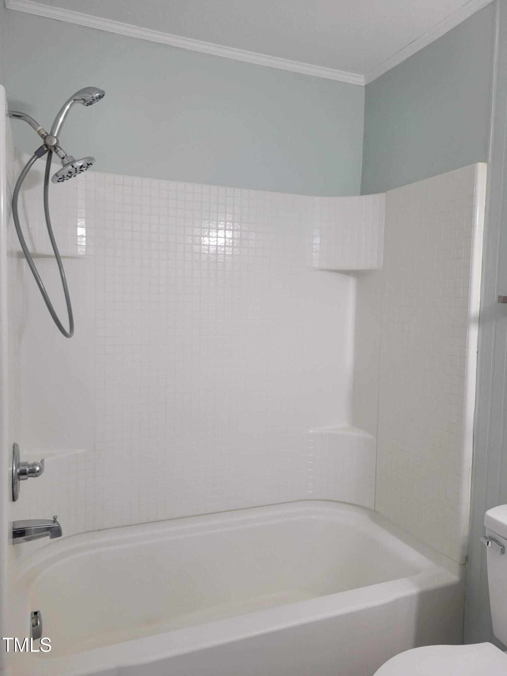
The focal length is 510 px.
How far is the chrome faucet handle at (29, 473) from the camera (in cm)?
155.4
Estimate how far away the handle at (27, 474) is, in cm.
155.4
